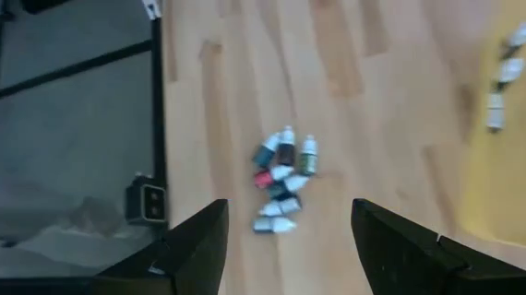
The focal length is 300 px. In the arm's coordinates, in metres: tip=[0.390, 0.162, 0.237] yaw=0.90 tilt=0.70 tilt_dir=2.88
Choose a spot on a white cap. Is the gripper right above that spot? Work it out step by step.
White cap: at (289, 138)
Where the gripper would land: (346, 237)
Error right in the picture: about -0.059 m
Error up in the picture: about 0.116 m
Picture right, in the arm's axes = (cos(yaw), sin(yaw)) = (cos(0.90), sin(0.90)) = (0.622, 0.783)
Picture up, in the arm's axes = (-sin(yaw), cos(yaw)) = (-0.783, 0.622)
Move = error right * picture right + error up * picture up = -0.059 * (0.622, 0.783) + 0.116 * (-0.783, 0.622) = (-0.128, 0.026) m
New position = tip + move = (0.390, 0.162) + (-0.128, 0.026) = (0.262, 0.188) m
Length of the move = sqrt((-0.128)^2 + 0.026^2) = 0.131 m
Lined up (within 0.02 m)? 0.131 >= 0.02, so no
